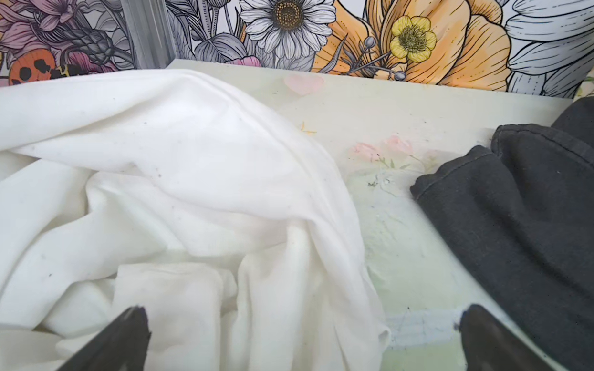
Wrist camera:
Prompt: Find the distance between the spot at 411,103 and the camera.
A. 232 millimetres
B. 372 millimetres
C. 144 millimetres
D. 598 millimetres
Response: B.

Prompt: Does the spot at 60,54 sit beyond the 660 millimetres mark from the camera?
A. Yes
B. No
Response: B.

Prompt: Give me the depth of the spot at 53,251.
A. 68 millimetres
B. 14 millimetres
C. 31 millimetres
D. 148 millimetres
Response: D.

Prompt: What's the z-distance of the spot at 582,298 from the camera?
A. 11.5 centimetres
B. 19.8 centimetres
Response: B.

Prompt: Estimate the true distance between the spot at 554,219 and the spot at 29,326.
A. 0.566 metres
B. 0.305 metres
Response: B.

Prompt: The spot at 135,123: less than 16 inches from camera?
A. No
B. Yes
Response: B.

